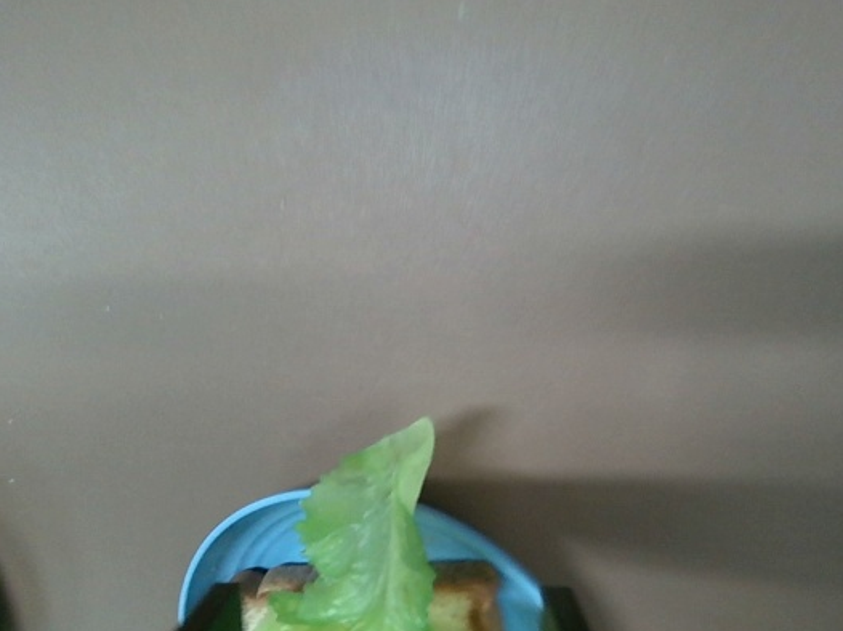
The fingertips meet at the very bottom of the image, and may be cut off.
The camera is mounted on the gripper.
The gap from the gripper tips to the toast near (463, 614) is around 81 mm.
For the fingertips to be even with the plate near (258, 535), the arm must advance 98 mm.
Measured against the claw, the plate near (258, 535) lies left.
